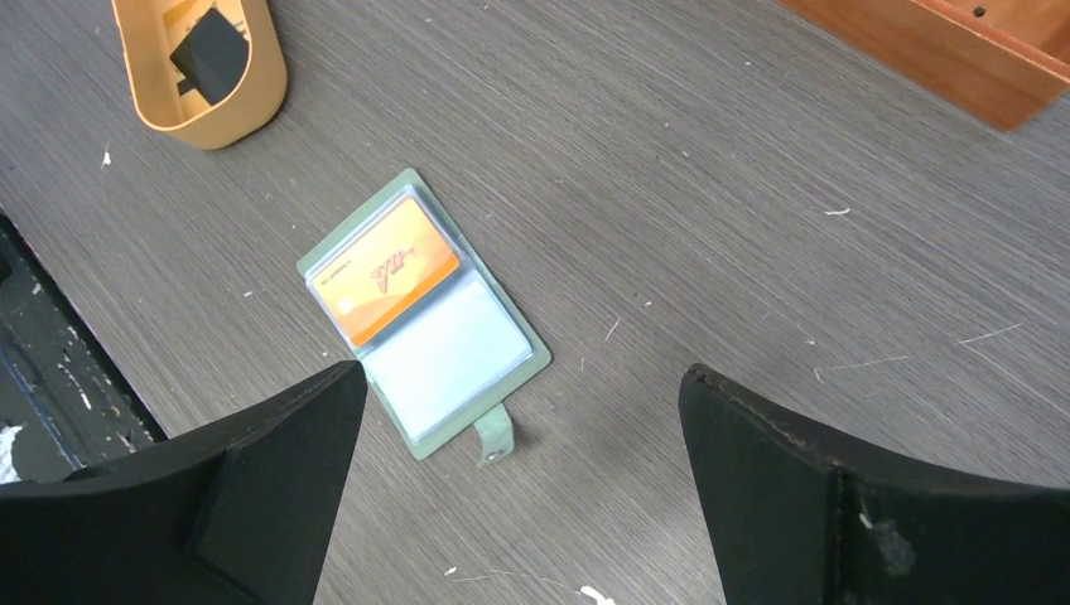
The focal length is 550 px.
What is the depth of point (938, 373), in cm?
26.9
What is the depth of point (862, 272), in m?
0.284
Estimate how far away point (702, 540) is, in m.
0.286
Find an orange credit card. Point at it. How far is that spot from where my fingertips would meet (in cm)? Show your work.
Where the fingertips would meet: at (517, 375), depth ~ 14.9 cm
Orange credit card: at (399, 259), depth ~ 33.4 cm
Forward = object depth - fingertip depth = 33.4 - 14.9 = 18.5 cm
Right of the fingertips ~ -7.6 cm
Down from the fingertips ~ -4.9 cm
Distance = sqrt(forward**2 + right**2 + down**2) = sqrt(18.5**2 + (-7.6)**2 + (-4.9)**2) = 20.6 cm
